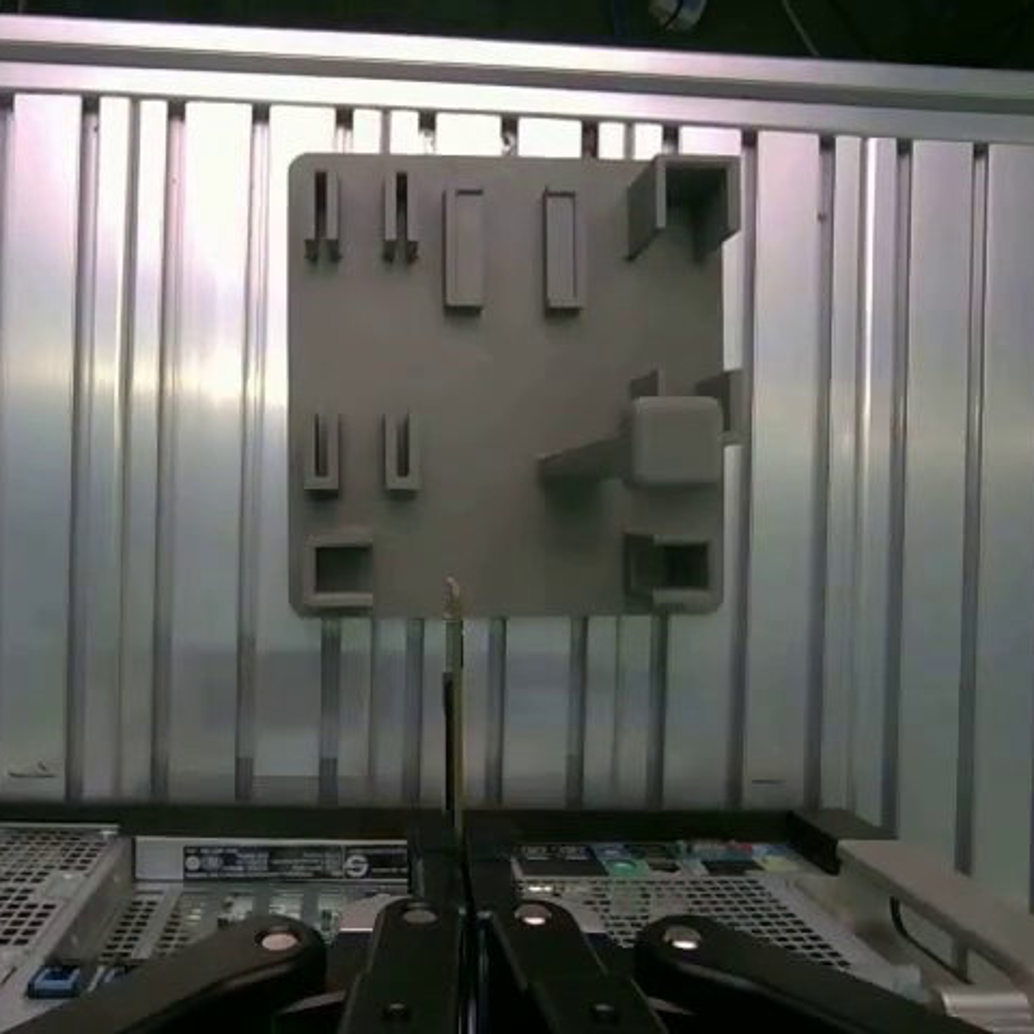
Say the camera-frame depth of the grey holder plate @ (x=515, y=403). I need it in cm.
40.3 centimeters
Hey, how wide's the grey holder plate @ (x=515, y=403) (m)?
0.201 meters
